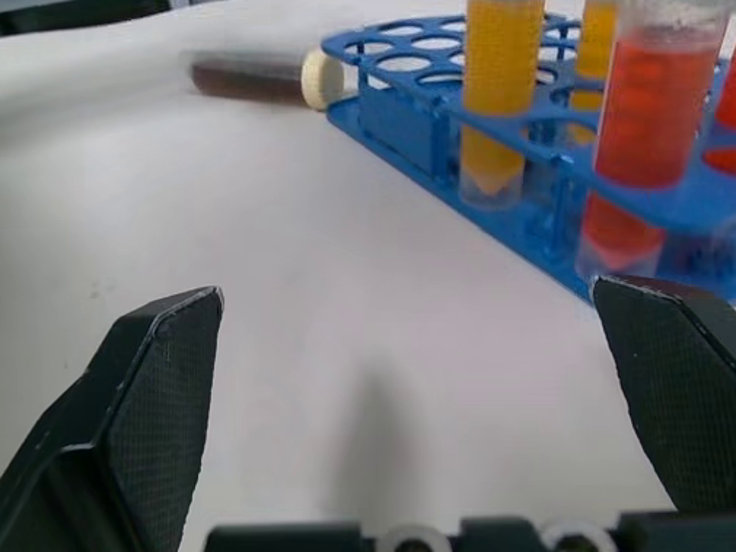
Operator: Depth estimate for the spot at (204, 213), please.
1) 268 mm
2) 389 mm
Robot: 1
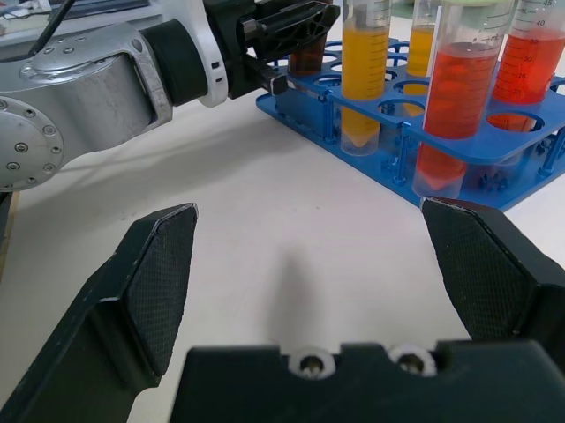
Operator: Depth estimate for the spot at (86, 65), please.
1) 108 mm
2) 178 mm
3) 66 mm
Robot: 2
